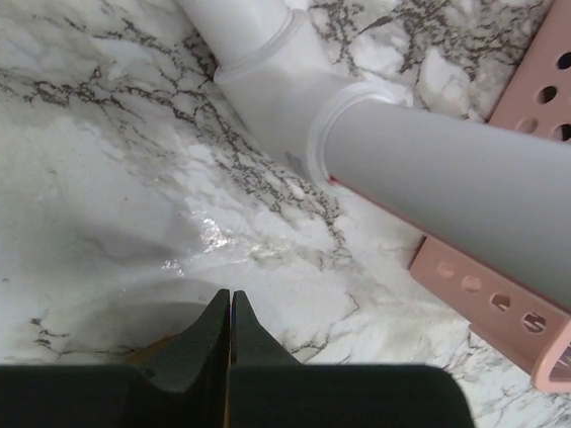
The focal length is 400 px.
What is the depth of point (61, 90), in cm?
12.1
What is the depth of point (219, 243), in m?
0.168
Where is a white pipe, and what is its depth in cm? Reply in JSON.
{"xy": [484, 187], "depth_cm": 6.9}
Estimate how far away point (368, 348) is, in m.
0.242
